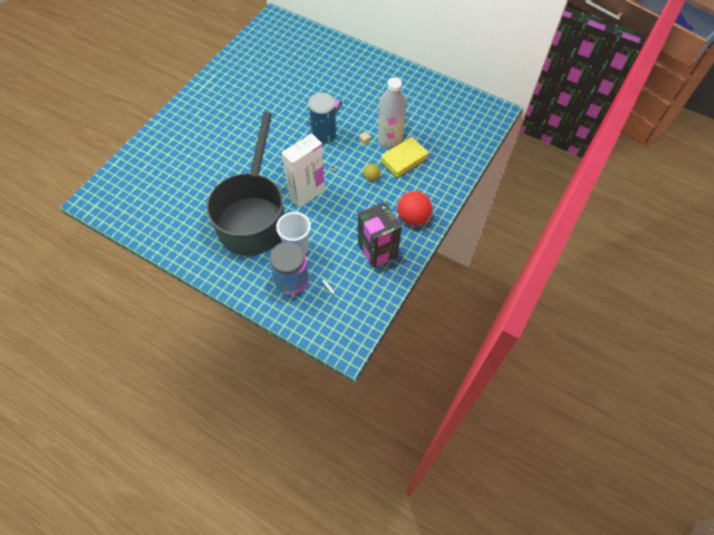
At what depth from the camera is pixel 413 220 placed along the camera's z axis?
4.308ft

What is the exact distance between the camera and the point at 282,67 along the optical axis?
63.62 inches

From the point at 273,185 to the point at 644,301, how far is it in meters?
1.673

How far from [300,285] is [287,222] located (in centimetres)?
14.9

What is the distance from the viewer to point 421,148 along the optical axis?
1437 mm

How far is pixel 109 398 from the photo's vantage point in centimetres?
207.1

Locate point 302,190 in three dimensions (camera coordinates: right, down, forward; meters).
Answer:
(-0.127, -0.182, 1.338)

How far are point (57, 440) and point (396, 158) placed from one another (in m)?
1.558

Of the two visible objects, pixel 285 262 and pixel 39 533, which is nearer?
pixel 285 262

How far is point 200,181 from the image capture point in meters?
1.423

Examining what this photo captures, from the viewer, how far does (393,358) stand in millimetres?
2148

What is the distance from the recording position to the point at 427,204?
1312 mm

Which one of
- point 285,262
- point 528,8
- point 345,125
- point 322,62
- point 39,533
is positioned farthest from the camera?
point 39,533

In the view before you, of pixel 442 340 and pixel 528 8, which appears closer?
pixel 528 8

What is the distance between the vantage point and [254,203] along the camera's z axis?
54.60 inches

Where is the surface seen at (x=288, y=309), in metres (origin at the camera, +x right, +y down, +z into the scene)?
(-0.151, 0.092, 1.257)

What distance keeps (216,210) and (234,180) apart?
0.273 feet

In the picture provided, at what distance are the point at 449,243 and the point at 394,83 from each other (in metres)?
1.051

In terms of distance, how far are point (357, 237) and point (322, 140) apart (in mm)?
311

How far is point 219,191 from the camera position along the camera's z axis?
131.5cm

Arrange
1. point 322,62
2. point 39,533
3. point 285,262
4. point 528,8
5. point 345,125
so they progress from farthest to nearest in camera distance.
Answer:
1. point 39,533
2. point 322,62
3. point 345,125
4. point 528,8
5. point 285,262

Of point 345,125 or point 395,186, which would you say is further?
point 345,125

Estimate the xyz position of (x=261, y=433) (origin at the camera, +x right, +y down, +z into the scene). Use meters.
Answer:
(-0.337, 0.586, 2.014)
